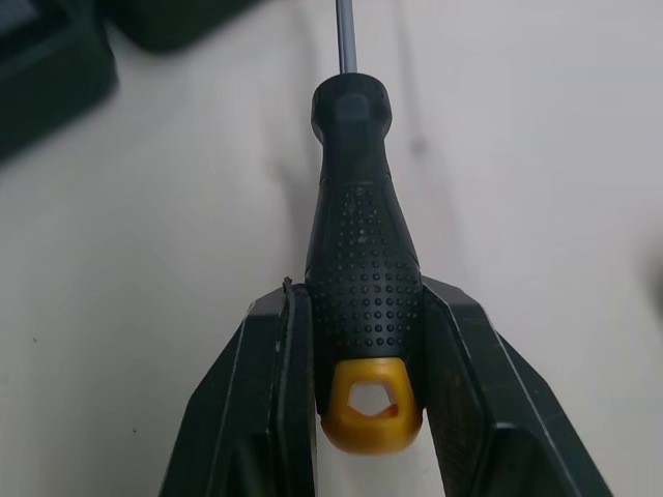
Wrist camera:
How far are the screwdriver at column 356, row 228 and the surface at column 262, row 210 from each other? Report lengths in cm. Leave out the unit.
5.6
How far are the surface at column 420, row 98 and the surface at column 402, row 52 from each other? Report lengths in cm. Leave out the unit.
2.4
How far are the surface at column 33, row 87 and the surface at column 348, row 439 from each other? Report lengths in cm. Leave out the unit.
13.2
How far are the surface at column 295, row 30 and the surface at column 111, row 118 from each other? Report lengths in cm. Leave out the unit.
7.8
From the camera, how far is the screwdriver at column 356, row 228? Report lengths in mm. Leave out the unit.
82
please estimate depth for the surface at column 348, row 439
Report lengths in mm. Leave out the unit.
73
